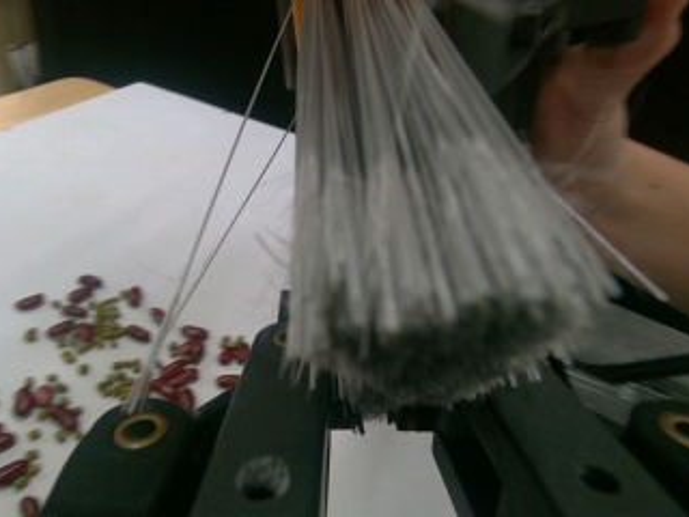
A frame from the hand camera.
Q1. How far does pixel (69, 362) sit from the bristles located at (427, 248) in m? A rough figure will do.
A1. 0.25 m.

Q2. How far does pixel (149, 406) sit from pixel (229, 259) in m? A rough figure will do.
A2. 0.28 m.

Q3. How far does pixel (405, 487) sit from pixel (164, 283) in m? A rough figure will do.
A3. 0.19 m.

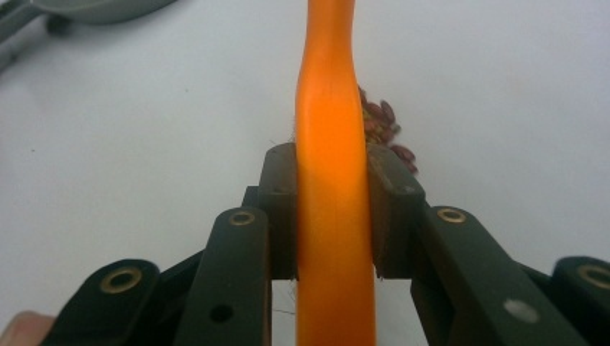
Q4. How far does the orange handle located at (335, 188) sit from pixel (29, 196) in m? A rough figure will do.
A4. 0.26 m.

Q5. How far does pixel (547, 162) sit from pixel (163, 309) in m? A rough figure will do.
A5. 0.21 m.

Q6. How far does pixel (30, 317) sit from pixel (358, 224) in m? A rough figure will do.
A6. 0.22 m.

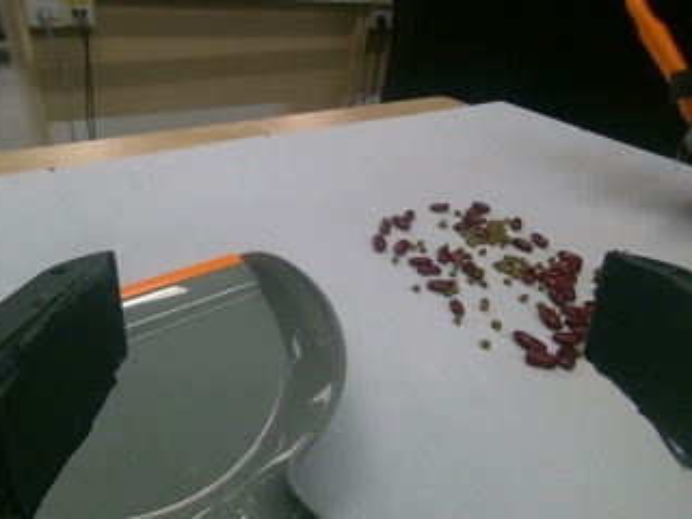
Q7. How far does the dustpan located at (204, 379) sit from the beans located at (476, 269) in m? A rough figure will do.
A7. 0.18 m.

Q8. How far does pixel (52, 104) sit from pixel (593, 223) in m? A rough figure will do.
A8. 1.44 m.

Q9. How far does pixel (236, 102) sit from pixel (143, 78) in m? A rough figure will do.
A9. 0.32 m.

